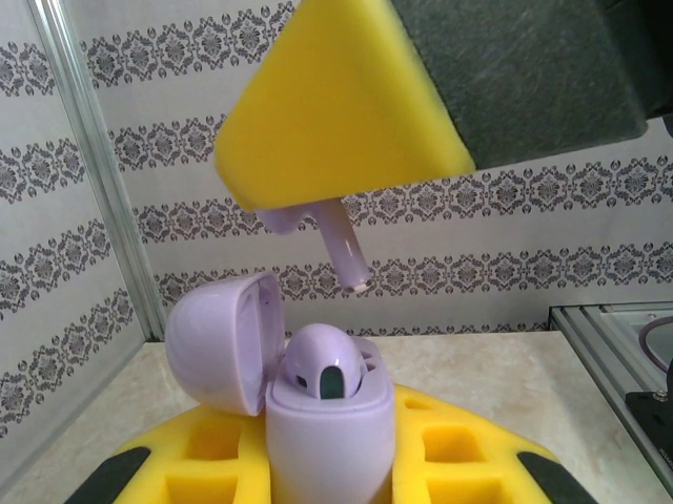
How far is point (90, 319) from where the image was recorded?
0.67 m

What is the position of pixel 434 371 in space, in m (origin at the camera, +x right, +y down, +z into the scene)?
(0.148, 0.163, 0.580)

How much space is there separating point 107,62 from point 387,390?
0.75m

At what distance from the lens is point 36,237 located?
584mm

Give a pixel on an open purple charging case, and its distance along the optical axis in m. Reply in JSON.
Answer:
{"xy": [331, 425], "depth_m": 0.055}

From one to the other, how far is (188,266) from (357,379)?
0.75 metres

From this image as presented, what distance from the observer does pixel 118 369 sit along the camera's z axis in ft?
2.32

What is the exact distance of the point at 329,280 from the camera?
72.9 centimetres

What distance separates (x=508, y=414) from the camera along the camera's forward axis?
1.602ft

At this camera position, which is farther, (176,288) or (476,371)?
(176,288)

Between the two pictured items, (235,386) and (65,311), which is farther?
(65,311)

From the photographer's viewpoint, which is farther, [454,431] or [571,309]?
[571,309]

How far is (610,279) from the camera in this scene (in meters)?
0.65

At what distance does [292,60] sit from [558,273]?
70.7cm

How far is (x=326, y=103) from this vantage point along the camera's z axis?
0.06 metres

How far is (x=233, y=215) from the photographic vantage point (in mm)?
708

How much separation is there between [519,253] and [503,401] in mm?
252

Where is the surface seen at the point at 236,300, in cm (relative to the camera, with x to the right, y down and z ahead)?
(-1.4, 0.7, 6.4)

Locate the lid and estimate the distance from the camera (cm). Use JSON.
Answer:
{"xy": [216, 340], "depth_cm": 6.1}
